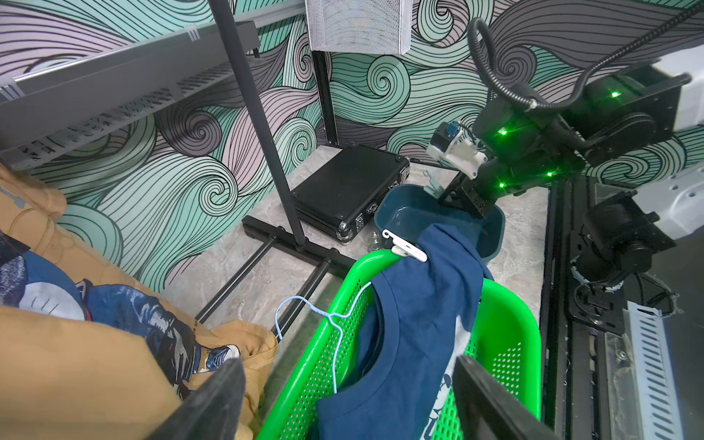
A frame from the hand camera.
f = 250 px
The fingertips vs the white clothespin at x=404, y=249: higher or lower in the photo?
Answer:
lower
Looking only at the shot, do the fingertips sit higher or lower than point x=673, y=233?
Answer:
lower
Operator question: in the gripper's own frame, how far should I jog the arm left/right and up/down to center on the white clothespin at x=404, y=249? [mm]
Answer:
91 mm to the right, 124 mm down
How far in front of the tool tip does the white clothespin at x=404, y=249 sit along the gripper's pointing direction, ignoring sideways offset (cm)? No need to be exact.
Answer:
27 cm
